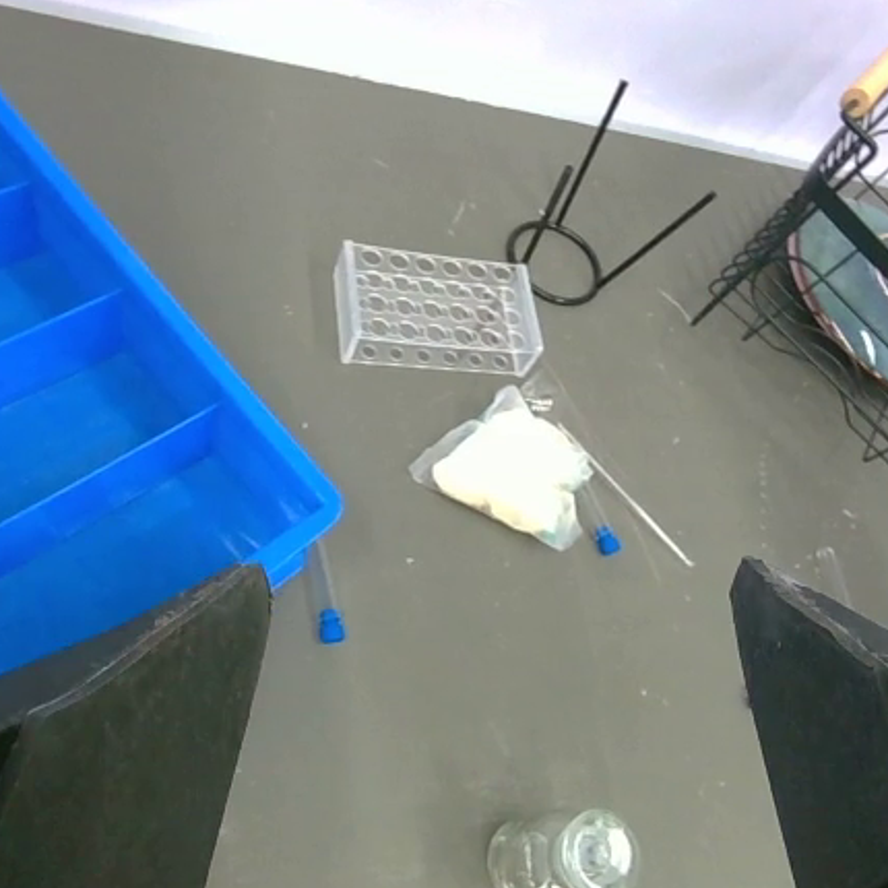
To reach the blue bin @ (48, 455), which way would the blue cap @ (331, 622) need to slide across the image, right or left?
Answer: left
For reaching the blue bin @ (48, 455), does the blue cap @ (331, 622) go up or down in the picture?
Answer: up
